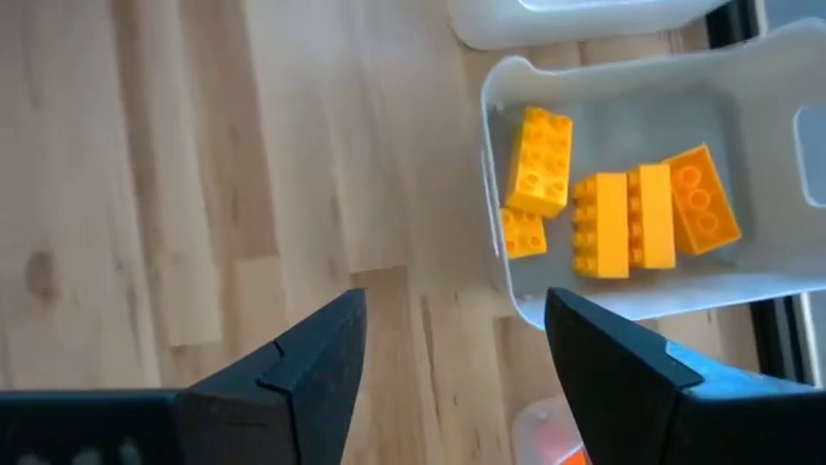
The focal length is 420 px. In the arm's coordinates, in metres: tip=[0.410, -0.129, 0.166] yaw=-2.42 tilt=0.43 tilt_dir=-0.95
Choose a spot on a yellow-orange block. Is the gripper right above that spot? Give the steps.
Yellow-orange block: pixel (706, 230)
Going straight down, the gripper lands at: (425, 278)
Offset right in the picture ≈ 0.182 m
Offset up in the picture ≈ 0.031 m
Picture right, in the arm's axes = (cos(yaw), sin(yaw)) = (cos(-2.42), sin(-2.42)) = (-0.751, -0.661)
Picture up, in the arm's axes = (-sin(yaw), cos(yaw)) = (0.661, -0.751)
Move = offset right × picture right + offset up × picture up = 0.182 × (-0.751, -0.661) + 0.031 × (0.661, -0.751) = (-0.116, -0.144) m
Target = tip + move = (0.410, -0.129) + (-0.116, -0.144) = (0.294, -0.273) m
Length of the move = √((-0.116)² + (-0.144)²) = 0.185 m
Lined up (within 0.02 m)? 0.185 ≥ 0.02, so no
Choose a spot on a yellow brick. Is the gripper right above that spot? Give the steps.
Yellow brick: pixel (523, 226)
Going straight down, the gripper lands at: (425, 278)
Offset right in the picture ≈ 0.060 m
Offset up in the picture ≈ 0.034 m
Picture right, in the arm's axes = (cos(yaw), sin(yaw)) = (cos(-2.42), sin(-2.42)) = (-0.751, -0.661)
Picture up, in the arm's axes = (-sin(yaw), cos(yaw)) = (0.661, -0.751)
Move = offset right × picture right + offset up × picture up = 0.060 × (-0.751, -0.661) + 0.034 × (0.661, -0.751) = (-0.023, -0.065) m
Target = tip + move = (0.410, -0.129) + (-0.023, -0.065) = (0.387, -0.194) m
Length of the move = √((-0.023)² + (-0.065)²) = 0.069 m
Lined up (within 0.02 m)? 0.069 ≥ 0.02, so no
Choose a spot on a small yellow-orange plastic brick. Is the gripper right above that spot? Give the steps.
Small yellow-orange plastic brick: pixel (540, 159)
Going straight down, the gripper lands at: (425, 278)
Offset right in the picture ≈ 0.066 m
Offset up in the picture ≈ 0.072 m
Picture right, in the arm's axes = (cos(yaw), sin(yaw)) = (cos(-2.42), sin(-2.42)) = (-0.751, -0.661)
Picture up, in the arm's axes = (-sin(yaw), cos(yaw)) = (0.661, -0.751)
Move = offset right × picture right + offset up × picture up = 0.066 × (-0.751, -0.661) + 0.072 × (0.661, -0.751) = (-0.002, -0.098) m
Target = tip + move = (0.410, -0.129) + (-0.002, -0.098) = (0.408, -0.227) m
Length of the move = √((-0.002)² + (-0.098)²) = 0.098 m
Lined up (within 0.02 m)? 0.098 ≥ 0.02, so no
